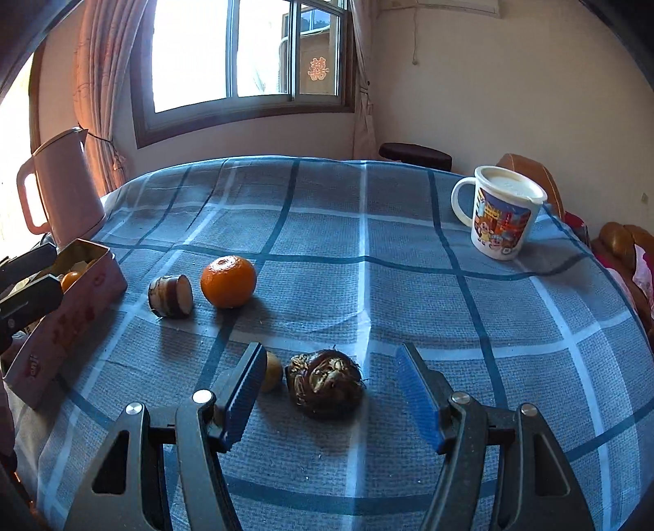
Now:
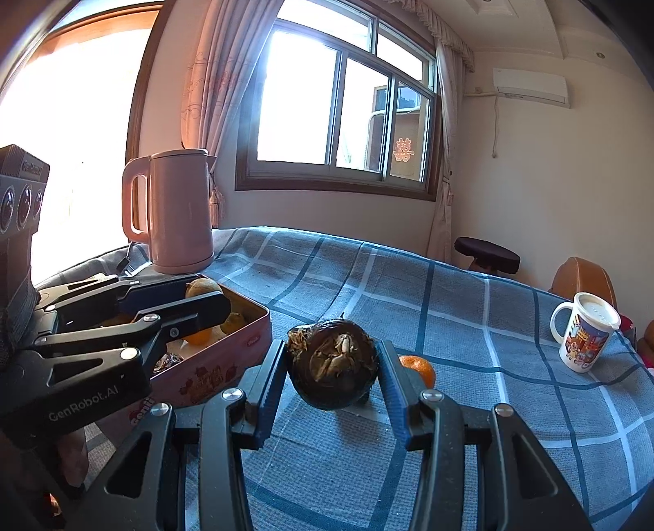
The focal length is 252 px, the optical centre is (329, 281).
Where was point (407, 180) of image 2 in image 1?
[321, 96]
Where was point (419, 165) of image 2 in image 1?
[334, 80]
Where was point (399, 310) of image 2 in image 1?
[258, 214]
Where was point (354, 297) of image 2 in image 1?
[212, 213]
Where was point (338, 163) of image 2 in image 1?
[241, 94]
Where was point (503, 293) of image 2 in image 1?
[388, 177]
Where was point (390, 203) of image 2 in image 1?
[304, 121]
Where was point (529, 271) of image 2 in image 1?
[462, 169]
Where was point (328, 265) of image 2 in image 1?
[194, 190]
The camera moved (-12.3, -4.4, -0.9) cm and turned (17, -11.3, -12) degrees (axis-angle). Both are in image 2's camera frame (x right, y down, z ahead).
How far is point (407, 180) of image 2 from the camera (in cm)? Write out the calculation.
Same point in image 1: (321, 96)
Lens distortion: too large to triangulate
Depth by eye ≈ 195.5 cm
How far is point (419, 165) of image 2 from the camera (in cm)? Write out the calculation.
Same point in image 1: (334, 80)
Lens distortion: too large to triangulate
Depth by eye ≈ 205.6 cm
